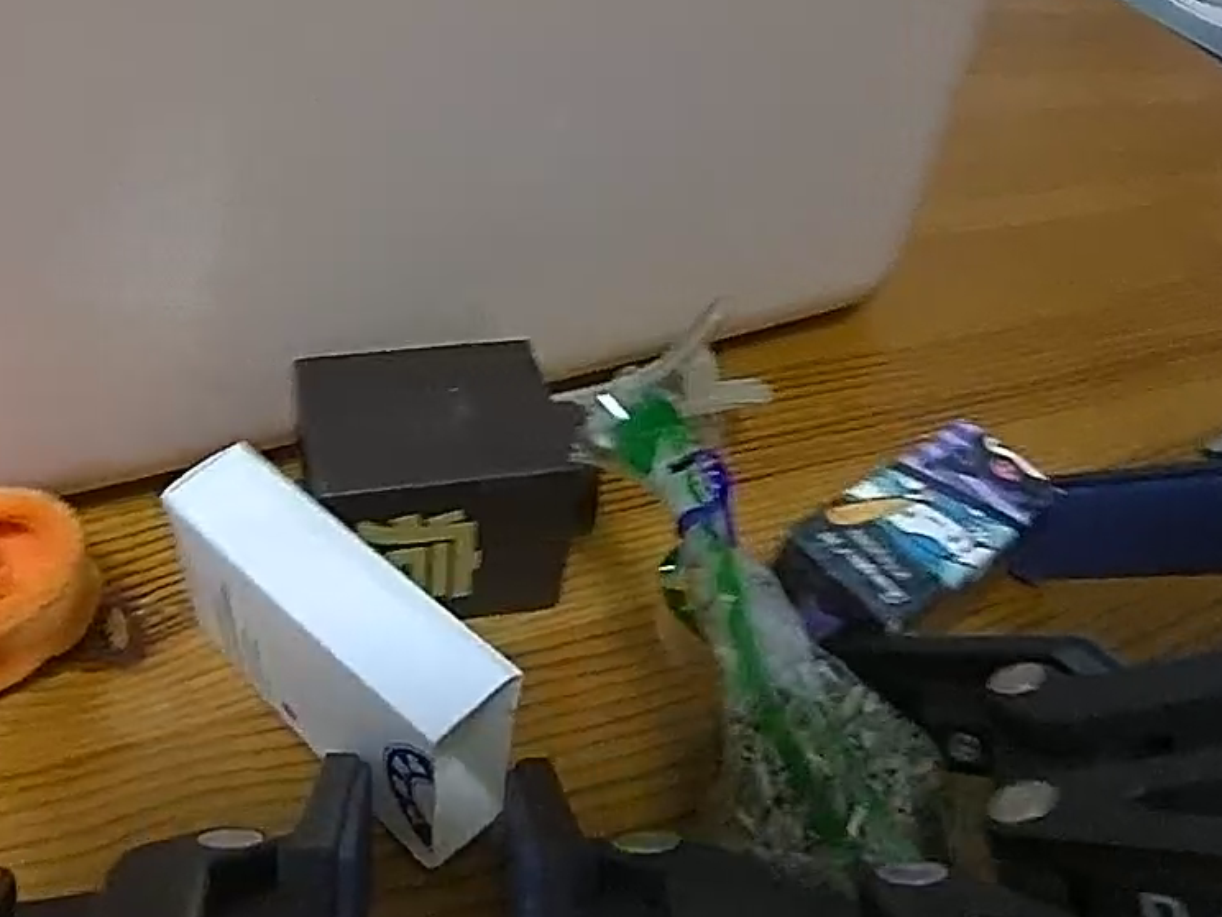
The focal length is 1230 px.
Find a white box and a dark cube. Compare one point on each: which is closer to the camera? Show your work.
White box: at (370, 669), depth: about 14.3 cm
Dark cube: at (442, 454), depth: about 17.8 cm
Depths: 14.3 < 17.8
Closer: white box
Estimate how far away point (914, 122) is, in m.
0.214
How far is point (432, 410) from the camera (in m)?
0.185
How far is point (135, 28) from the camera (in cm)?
14.2
